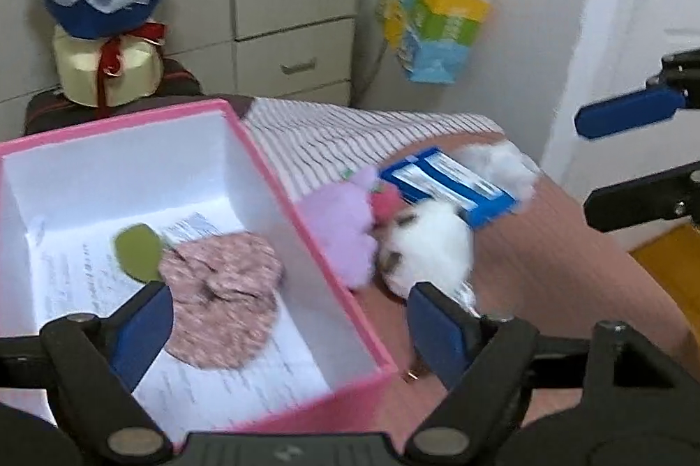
- Moving the green sponge horizontally to reach the purple plush: right or left?
- Right
- if the fingers only open to 2.2 cm, is the green sponge too wide for them? Yes or no?
- Yes
